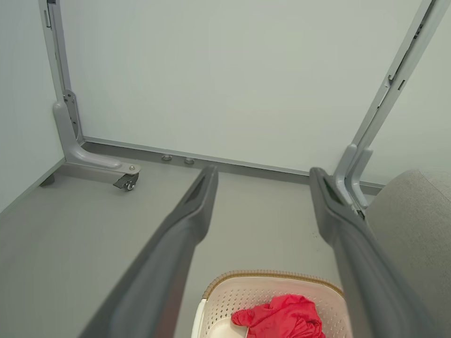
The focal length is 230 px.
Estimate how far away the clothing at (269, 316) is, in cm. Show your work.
Real span ≈ 17.5 cm
Edges: (232, 316), (318, 316)
Apparent span = 318 - 232 = 86 px
Distance from the camera = focal length × real span / apparent span = 230 × 17.5 / 86 = 46.8 cm
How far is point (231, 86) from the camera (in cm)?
70.8
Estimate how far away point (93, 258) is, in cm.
53.6
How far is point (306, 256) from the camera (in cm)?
68.5
